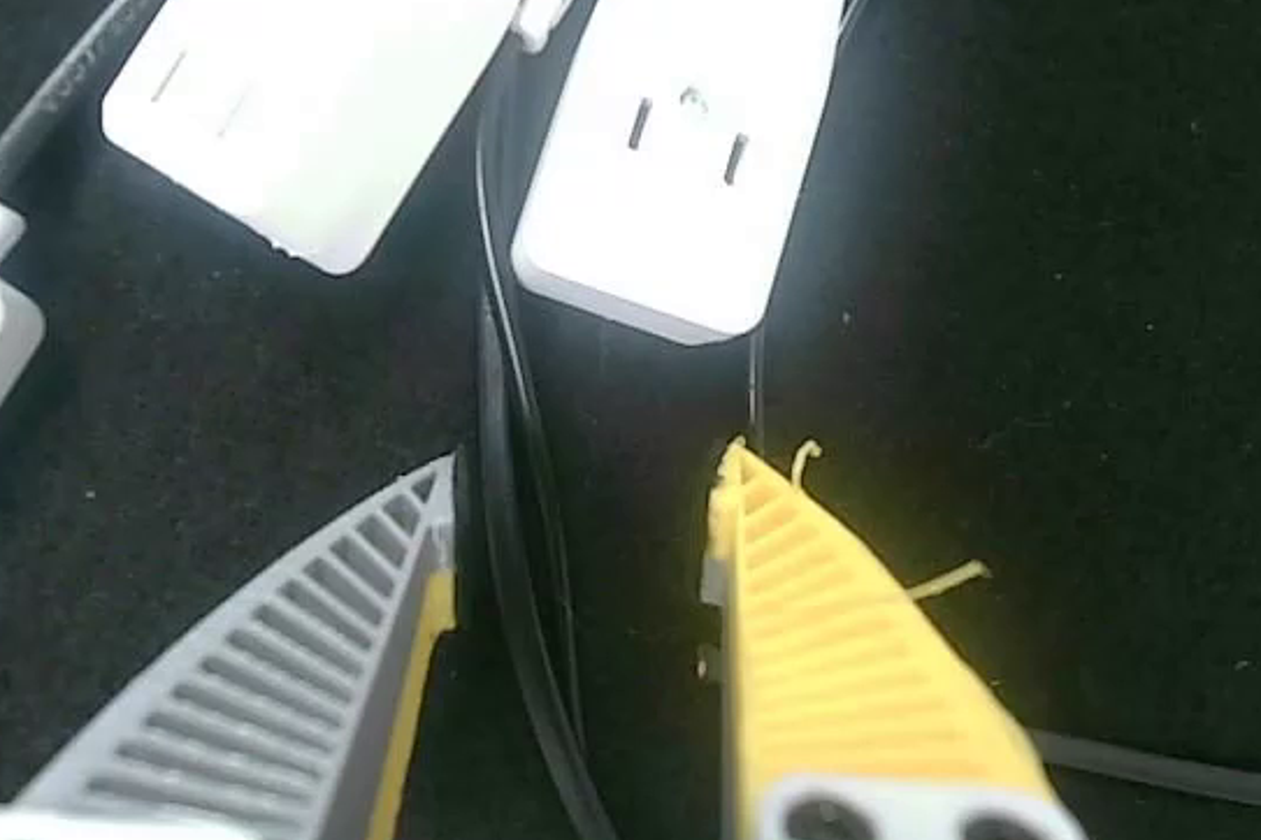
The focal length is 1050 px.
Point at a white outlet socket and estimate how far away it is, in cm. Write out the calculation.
Location: (665, 98)
Edges: (574, 60), (814, 140)
Apparent size = √((814 - 574)² + (140 - 60)²) = 253 px
True size ≈ 3.1 cm
Depth = focal length · true size / apparent size = 1050 · 3.1 / 253 = 12.9 cm
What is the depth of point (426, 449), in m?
0.140
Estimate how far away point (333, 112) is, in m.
0.117
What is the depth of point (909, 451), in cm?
15.0
